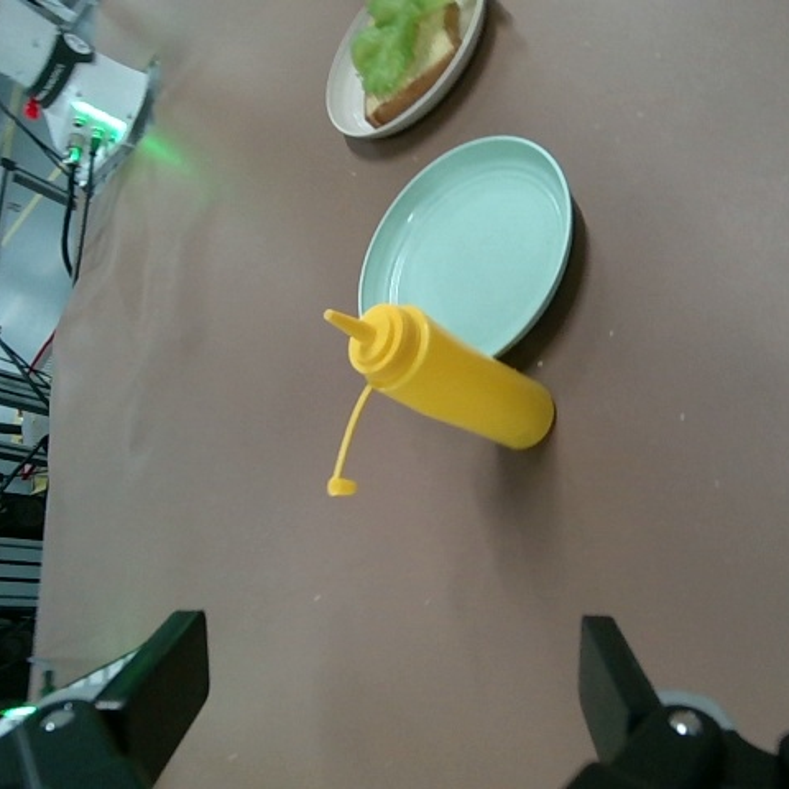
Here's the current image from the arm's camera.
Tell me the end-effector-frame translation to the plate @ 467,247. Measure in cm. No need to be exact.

3 cm right, 14 cm up and 36 cm forward, relative to the hand.

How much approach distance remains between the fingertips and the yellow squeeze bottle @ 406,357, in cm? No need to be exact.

Estimated 15 cm.

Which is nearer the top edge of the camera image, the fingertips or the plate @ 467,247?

The plate @ 467,247 is nearer the top of the camera image than the fingertips.

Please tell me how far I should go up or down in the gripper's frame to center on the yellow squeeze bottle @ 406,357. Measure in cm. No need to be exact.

For the arm to point straight at the yellow squeeze bottle @ 406,357, its up/down shift in the tool frame is 6 cm up.

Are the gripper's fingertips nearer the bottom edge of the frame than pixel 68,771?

No.

